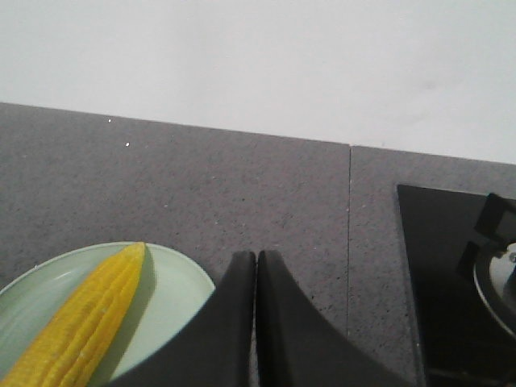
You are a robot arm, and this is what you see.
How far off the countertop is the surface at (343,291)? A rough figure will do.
0 millimetres
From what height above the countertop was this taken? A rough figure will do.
307 millimetres
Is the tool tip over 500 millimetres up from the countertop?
no
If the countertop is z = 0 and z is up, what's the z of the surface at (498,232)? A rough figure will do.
26 millimetres
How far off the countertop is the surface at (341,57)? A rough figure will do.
134 millimetres
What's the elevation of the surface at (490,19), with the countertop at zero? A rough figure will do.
197 millimetres
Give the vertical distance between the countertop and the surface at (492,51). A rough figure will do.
158 millimetres
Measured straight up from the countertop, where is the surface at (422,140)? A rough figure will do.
20 millimetres
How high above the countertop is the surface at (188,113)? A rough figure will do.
19 millimetres
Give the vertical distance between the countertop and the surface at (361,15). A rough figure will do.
191 millimetres
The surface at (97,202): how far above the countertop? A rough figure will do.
0 millimetres
